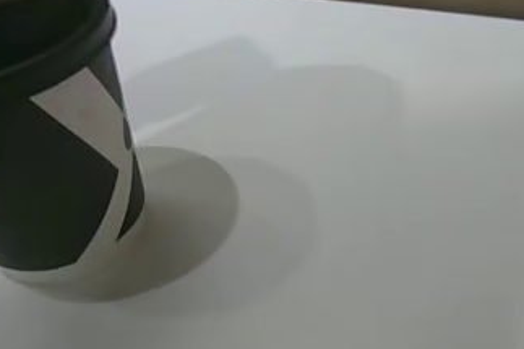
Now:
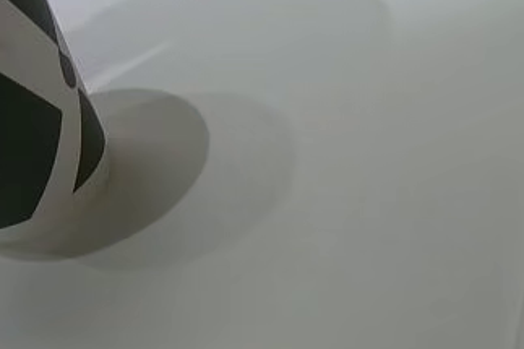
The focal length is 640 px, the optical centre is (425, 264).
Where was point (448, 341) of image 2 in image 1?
out of view
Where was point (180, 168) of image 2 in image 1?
[212, 224]
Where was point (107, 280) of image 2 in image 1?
[143, 323]
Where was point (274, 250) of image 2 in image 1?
[298, 306]
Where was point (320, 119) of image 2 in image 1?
[341, 188]
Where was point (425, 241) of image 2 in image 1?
[434, 306]
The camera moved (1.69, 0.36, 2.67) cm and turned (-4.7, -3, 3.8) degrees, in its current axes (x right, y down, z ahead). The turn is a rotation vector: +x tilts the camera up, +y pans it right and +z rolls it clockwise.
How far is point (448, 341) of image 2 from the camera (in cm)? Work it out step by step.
Match in image 1: out of view, so can't triangulate
Estimated depth: about 20.1 cm
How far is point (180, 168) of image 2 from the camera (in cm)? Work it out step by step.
Match in image 1: (212, 224)
Lens distortion: small
With the camera's turn undone = (212, 224) rotated by (4.7, 3, -3.8) degrees = (243, 185)
Parallax in x = 243 - 180 = 63 px
Pixels from centre = 243 - 425 = -182 px
Depth = (focal length * move right - pixels from centre * move ahead) / parallax = (640 * 1.69 - (-182) * 2.67) / 63 = (1081.6 - (-485.94)) / 63 = 1567.54 / 63 = 24.9 cm
